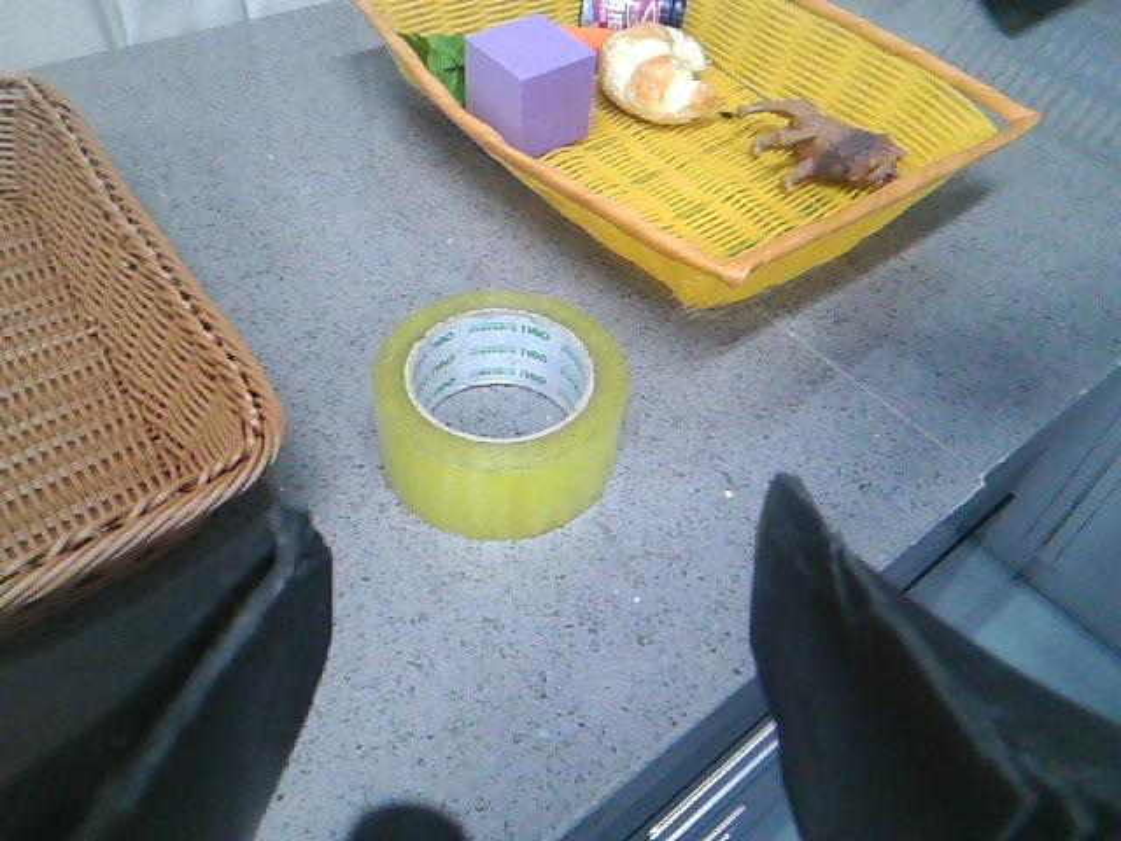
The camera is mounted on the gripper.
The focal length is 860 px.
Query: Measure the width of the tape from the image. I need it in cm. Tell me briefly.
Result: About 10.1 cm, judging by the image.
